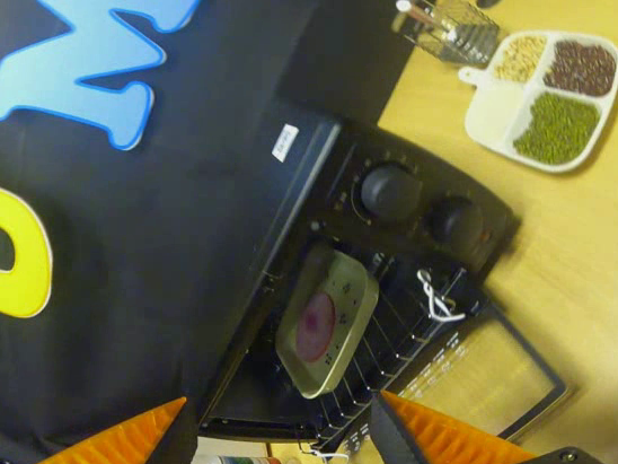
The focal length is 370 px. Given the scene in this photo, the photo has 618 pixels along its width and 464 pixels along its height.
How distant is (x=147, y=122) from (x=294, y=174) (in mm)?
353

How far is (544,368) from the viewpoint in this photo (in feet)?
0.57

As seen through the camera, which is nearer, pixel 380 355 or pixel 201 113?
pixel 380 355

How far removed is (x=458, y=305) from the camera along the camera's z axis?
0.833 feet

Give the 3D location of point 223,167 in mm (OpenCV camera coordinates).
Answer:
(-123, -108, 512)

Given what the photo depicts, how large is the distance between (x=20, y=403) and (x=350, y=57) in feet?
3.68

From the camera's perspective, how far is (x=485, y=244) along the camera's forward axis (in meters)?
0.26

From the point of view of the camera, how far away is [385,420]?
0.12 meters

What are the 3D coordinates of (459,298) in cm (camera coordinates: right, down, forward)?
(11.6, 5.6, 25.6)

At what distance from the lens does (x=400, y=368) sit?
0.848 ft

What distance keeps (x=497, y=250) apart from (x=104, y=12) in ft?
1.92

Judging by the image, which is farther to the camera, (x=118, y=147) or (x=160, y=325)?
(x=160, y=325)

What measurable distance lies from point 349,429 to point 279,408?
2.79 inches

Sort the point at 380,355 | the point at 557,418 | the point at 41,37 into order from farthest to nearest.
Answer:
the point at 41,37, the point at 380,355, the point at 557,418

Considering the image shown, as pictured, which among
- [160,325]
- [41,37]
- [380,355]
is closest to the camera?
[380,355]

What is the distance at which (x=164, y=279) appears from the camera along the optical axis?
57.4 centimetres

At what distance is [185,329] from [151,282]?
128mm

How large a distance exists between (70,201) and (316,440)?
515 millimetres

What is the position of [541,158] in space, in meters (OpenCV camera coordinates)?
(0.191, -0.070, 0.246)

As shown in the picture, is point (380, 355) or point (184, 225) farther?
point (184, 225)

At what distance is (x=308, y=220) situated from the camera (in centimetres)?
20.9

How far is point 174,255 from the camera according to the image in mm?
560

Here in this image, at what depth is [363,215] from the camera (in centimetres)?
21.7
